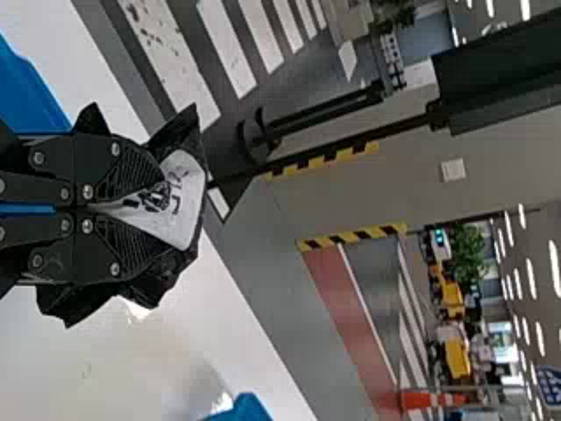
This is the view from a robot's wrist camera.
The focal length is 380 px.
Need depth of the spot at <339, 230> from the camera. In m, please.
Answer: about 2.695 metres
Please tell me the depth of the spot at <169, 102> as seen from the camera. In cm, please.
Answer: about 184.3 centimetres
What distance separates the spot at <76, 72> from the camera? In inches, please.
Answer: about 17.2 inches
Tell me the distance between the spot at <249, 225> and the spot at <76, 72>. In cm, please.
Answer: about 185.3 centimetres
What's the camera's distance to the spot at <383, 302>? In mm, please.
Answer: about 4946 millimetres
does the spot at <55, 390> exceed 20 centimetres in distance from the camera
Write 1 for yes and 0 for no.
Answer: 1
